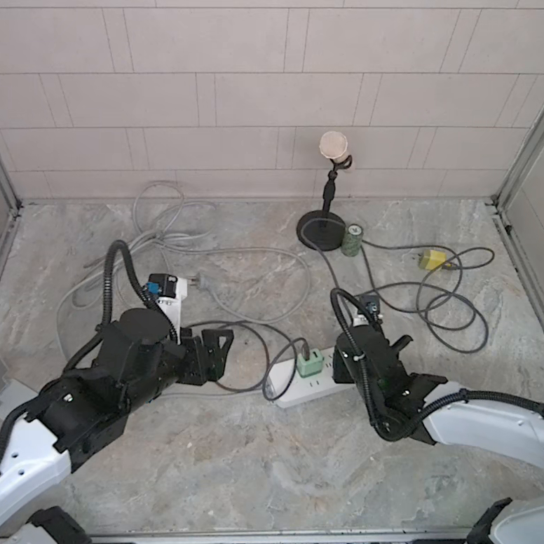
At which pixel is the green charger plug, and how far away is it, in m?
(314, 364), 0.873 m
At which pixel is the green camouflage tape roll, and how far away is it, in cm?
(352, 238), 107.0 cm
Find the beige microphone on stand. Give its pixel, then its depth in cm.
(321, 229), 114.0 cm
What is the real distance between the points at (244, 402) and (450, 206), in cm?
67.8
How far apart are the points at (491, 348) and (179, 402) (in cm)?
58.7
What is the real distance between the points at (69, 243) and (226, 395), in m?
0.485
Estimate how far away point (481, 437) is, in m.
0.560
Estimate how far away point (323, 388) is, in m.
0.893
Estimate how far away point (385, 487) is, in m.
0.817
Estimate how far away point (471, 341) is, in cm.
98.1
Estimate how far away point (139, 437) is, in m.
0.863
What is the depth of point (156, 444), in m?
0.855
